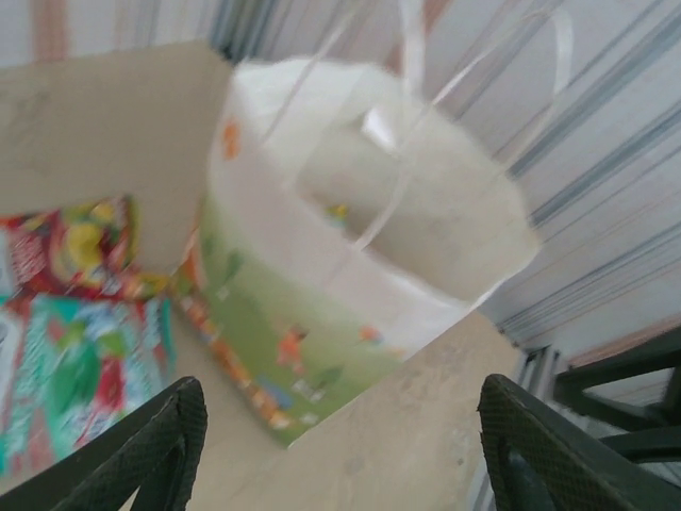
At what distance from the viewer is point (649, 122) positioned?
46.4 cm

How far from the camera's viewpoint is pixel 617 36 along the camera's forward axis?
0.445 m

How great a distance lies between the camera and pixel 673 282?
52.7 cm

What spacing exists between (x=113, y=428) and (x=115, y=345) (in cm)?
29.4

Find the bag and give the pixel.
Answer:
(362, 245)

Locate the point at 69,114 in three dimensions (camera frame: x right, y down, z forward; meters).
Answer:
(-0.307, -0.160, 0.473)

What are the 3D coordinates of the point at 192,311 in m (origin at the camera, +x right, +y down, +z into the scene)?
(-0.127, 0.051, 0.365)

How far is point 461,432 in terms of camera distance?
1.613ft

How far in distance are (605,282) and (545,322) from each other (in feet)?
0.370

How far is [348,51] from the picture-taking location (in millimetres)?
615

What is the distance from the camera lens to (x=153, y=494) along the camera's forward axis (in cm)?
8.0

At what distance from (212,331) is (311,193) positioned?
0.539ft

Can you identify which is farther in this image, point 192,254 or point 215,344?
point 215,344

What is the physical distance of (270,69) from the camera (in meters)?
0.260

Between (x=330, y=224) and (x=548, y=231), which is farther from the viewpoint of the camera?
(x=548, y=231)

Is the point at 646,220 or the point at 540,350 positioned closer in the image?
the point at 646,220

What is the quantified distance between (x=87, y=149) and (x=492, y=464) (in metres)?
0.511

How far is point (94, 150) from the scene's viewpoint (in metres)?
0.462
